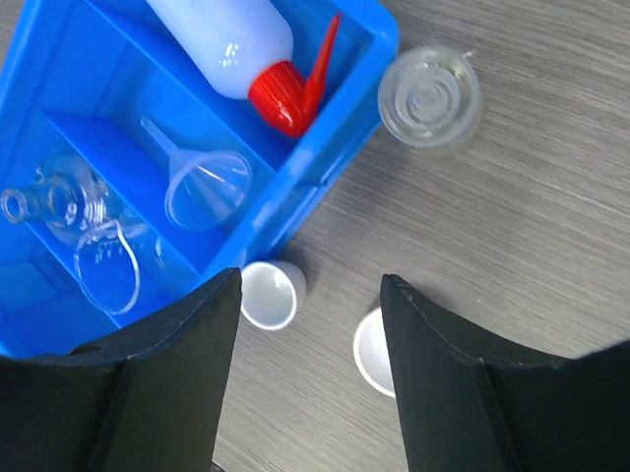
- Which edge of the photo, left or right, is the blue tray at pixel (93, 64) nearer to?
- left
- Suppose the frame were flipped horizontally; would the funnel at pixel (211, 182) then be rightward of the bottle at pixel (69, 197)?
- no
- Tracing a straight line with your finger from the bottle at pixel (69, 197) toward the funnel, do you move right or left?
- right
